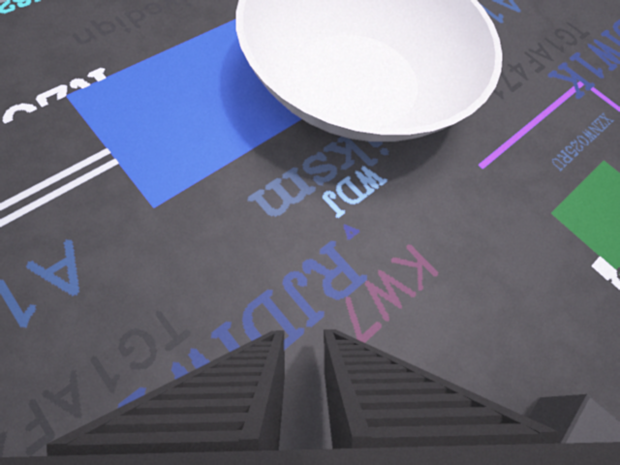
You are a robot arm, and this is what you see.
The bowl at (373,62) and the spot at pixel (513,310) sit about 146 mm from each other.
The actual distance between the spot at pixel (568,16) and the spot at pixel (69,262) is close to 326 mm.
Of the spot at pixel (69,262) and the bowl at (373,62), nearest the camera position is the spot at pixel (69,262).
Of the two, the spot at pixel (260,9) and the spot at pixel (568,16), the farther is the spot at pixel (568,16).
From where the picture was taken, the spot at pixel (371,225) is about 181 mm away.
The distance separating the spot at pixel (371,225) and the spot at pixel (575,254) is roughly 98 mm.
